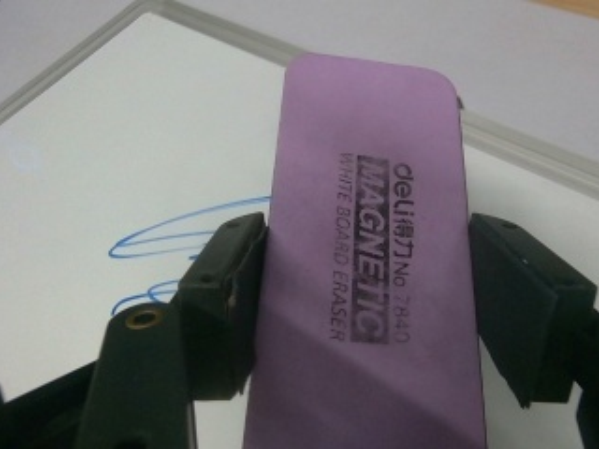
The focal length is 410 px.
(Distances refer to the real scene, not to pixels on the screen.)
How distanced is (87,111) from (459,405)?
0.27 metres

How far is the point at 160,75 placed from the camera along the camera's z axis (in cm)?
26.6

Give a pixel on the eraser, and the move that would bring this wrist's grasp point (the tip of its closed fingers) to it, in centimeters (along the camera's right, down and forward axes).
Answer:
[364, 260], offset (-0.2, 0.1, -2.5)

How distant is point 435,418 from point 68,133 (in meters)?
0.26

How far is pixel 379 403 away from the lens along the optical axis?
0.08 m

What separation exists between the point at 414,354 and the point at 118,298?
15.3 centimetres

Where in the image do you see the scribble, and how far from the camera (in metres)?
(173, 229), 0.204 metres

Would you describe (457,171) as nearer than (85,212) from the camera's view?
Yes

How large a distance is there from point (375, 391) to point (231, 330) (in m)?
0.03

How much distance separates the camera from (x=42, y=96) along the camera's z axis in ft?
0.93

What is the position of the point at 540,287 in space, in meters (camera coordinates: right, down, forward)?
(0.041, 0.011, 0.066)

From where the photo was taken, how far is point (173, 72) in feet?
0.87

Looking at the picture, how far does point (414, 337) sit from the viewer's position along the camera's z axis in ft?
0.27

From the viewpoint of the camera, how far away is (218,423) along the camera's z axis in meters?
0.15

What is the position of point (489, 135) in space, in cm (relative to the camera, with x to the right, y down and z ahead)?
(9.1, -4.3, 18.9)

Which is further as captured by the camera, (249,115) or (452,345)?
(249,115)

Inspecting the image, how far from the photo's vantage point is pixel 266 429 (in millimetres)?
76

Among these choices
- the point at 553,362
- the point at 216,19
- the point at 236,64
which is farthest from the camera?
the point at 216,19

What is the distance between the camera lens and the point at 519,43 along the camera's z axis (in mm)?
230
